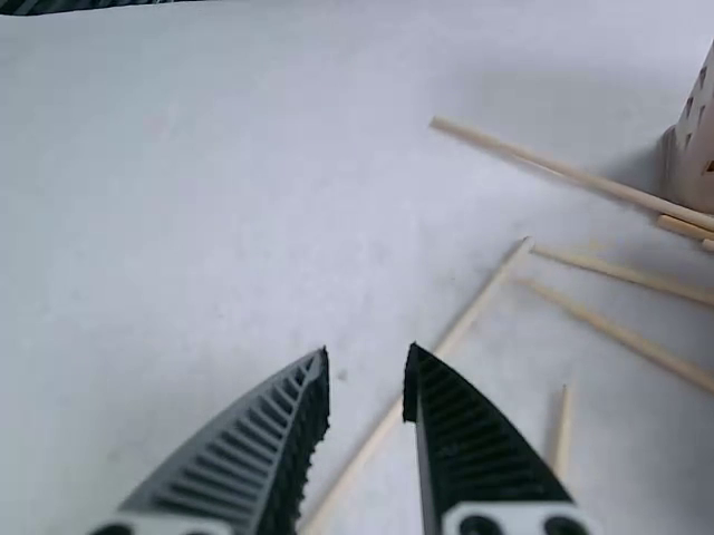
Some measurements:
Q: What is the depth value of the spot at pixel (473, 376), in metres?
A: Around 0.206 metres
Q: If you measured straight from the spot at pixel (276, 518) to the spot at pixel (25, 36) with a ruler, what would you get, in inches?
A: Around 19.9 inches
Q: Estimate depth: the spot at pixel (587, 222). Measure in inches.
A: Around 9.5 inches
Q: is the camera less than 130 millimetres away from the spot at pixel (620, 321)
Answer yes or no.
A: No
